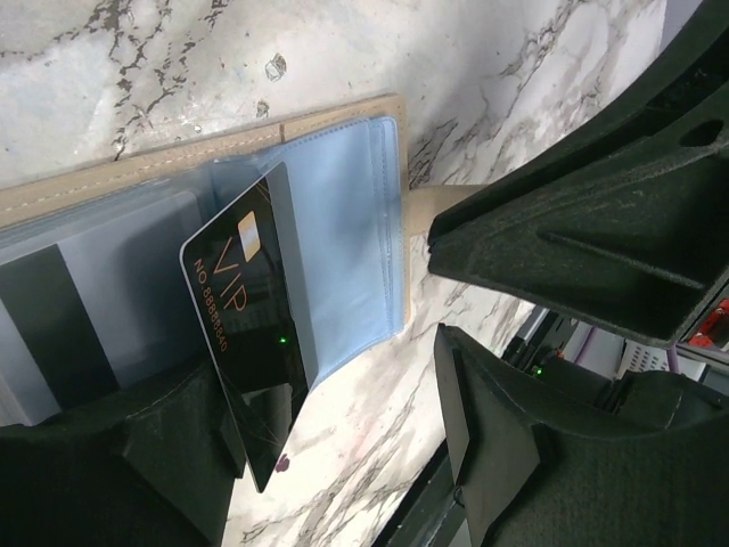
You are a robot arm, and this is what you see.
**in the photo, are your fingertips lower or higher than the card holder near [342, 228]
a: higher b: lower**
b

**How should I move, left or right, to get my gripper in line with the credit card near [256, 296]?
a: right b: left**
b

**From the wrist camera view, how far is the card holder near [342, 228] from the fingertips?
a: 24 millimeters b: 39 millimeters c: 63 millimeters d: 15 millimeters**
b

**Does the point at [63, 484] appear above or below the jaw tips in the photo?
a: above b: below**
b

